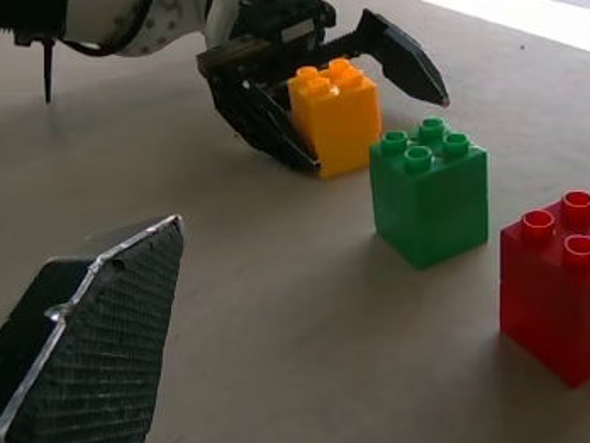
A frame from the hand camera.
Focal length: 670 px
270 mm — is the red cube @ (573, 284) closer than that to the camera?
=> Yes.
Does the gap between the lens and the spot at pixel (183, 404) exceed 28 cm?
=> No.
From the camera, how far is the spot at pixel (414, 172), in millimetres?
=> ~226 mm.
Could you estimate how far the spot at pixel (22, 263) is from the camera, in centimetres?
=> ~28.7 cm.
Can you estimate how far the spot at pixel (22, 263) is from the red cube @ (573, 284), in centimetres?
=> ~21.7 cm.
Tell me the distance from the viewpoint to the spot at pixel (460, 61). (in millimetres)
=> ~389 mm.
